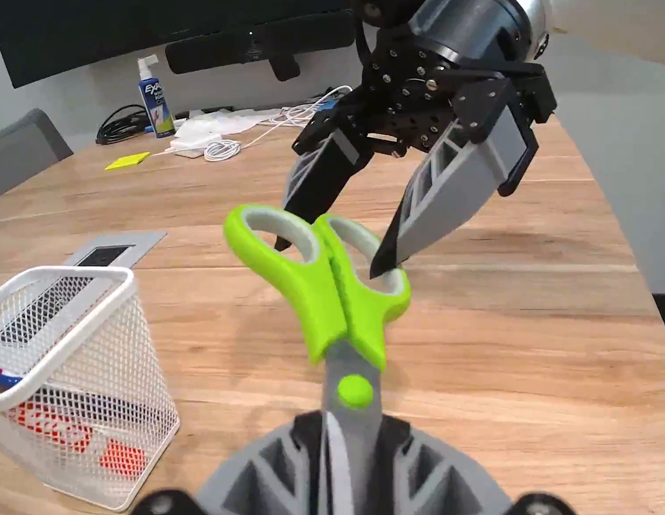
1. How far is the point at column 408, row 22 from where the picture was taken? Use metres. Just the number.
0.219
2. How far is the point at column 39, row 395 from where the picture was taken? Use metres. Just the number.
0.164
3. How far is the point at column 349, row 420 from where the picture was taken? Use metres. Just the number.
0.103
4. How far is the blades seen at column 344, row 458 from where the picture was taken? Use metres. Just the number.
0.091
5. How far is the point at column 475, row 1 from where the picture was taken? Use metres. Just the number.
0.225
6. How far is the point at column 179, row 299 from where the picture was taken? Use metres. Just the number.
0.401
